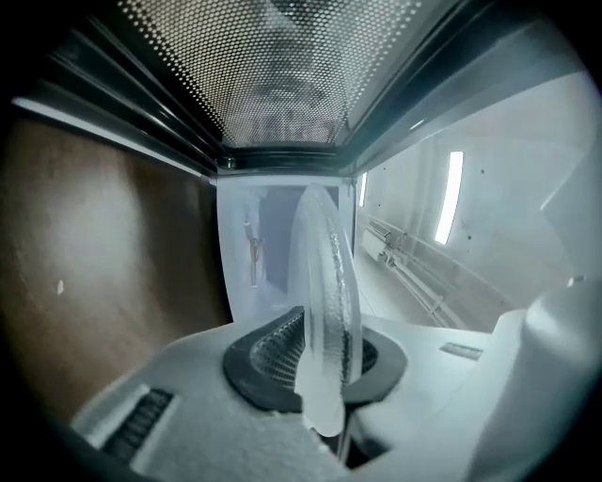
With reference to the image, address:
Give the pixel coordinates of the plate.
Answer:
(324,302)

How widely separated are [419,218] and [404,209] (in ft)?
1.582

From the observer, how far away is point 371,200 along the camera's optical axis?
13.445ft

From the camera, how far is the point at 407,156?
8.321 feet

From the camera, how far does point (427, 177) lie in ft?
6.921

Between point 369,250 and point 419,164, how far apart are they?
222.0 cm

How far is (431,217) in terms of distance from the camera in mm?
2118

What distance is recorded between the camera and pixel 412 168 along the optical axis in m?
2.464

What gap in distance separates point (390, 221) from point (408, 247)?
89.0cm

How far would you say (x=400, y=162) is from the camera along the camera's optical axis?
2810 mm

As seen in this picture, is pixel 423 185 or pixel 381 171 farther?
pixel 381 171

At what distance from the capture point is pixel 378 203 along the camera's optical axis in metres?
3.805

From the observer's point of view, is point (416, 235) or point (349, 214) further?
point (416, 235)

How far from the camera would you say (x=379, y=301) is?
7.159ft

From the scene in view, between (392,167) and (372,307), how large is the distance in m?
3.347

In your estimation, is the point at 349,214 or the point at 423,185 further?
the point at 423,185

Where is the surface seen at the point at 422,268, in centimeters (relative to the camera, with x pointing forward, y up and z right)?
(214.5, -54.5, 215.7)

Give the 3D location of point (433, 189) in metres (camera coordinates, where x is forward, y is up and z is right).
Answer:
(2.027, 0.916, 2.370)
